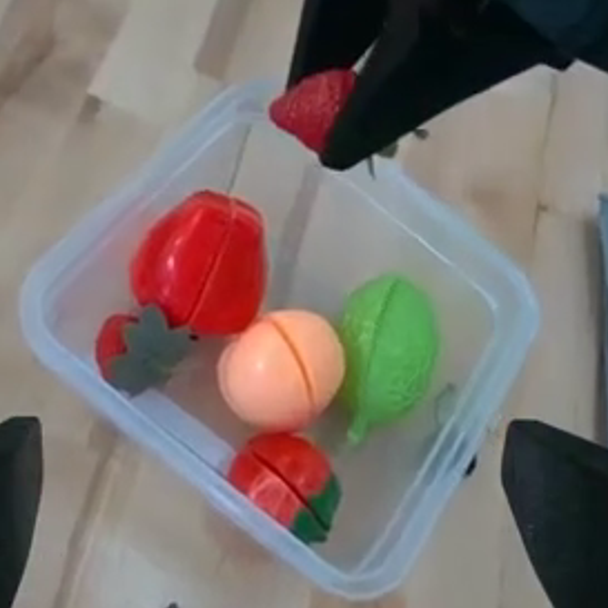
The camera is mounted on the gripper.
<question>If the peach-yellow round toy fruit located at (281, 361) were laid flat and centered on top of the tupperware, would it overhang the edges?</question>
<answer>no</answer>
<question>To fill a windowsill from end to end, which would you need a smaller number of, the peach-yellow round toy fruit located at (281, 361) or the tupperware?</question>
<answer>the tupperware</answer>
